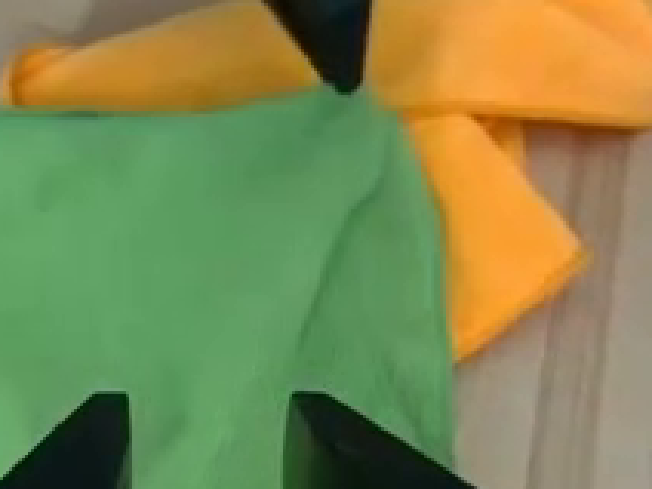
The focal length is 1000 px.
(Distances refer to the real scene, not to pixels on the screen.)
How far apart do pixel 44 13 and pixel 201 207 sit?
13.6 cm

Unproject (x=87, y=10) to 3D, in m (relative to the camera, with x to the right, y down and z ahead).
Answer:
(-0.113, -0.111, 0.462)

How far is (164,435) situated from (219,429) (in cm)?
2.0

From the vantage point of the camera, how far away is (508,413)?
41.3 cm

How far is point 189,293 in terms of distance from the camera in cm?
38.2

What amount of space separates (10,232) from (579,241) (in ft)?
0.758

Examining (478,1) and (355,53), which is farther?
(478,1)

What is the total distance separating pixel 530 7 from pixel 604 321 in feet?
0.455

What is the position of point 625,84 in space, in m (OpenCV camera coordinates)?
(0.129, -0.071, 0.485)

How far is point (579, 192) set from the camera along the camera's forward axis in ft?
1.590

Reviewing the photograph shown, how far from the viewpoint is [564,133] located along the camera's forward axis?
1.641 ft

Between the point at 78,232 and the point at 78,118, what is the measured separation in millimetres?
48

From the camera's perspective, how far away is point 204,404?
36.3 cm

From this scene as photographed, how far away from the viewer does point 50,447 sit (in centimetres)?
8.6

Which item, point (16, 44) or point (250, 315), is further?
point (16, 44)

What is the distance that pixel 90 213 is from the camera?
39.0 centimetres

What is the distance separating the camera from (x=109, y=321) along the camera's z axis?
372mm

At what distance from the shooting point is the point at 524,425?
412 mm

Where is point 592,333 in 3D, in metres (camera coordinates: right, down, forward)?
(0.106, 0.038, 0.445)

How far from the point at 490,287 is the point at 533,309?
22 millimetres
